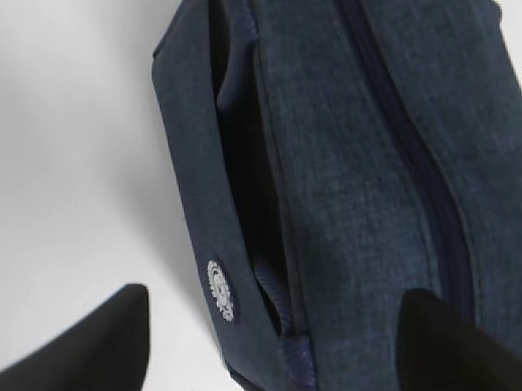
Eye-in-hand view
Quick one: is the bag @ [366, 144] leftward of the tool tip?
nope

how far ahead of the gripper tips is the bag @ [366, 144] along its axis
about 33 millimeters

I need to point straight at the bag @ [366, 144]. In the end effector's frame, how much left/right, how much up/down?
25 millimeters to the right; 35 millimeters up

